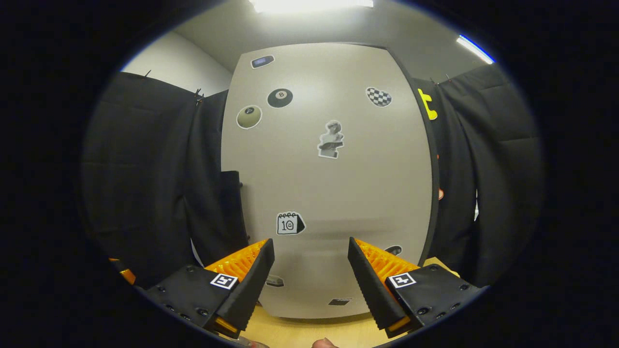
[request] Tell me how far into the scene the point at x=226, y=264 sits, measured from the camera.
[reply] 3.4 inches.
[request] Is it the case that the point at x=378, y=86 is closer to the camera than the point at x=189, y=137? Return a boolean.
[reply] True
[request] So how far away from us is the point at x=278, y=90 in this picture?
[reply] 8.9 inches.
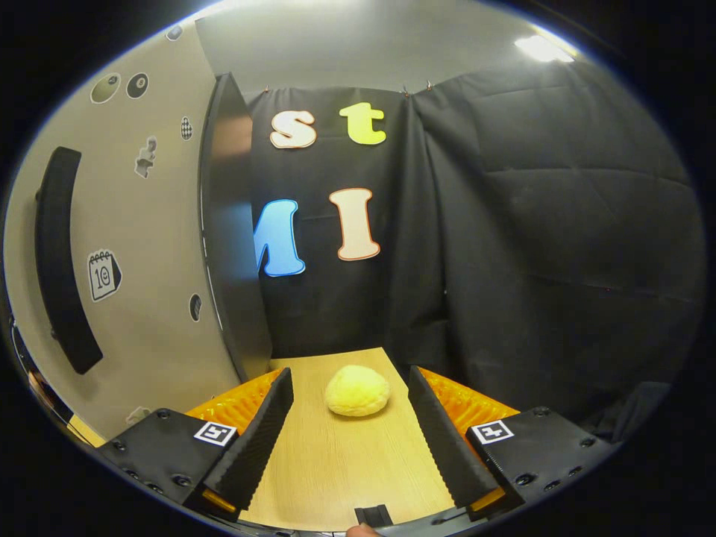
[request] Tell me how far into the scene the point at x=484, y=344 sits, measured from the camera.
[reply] 26.6 inches.
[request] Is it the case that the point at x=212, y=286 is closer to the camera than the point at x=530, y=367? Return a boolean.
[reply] True
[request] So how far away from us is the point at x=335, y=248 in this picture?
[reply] 30.5 inches.
